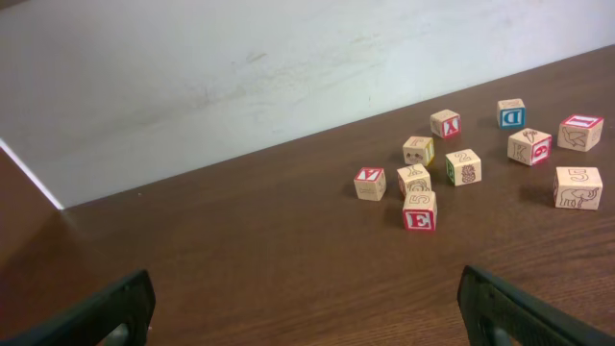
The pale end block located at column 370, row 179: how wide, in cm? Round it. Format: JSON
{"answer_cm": 4}
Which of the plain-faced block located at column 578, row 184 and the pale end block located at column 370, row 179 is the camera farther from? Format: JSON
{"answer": "pale end block"}
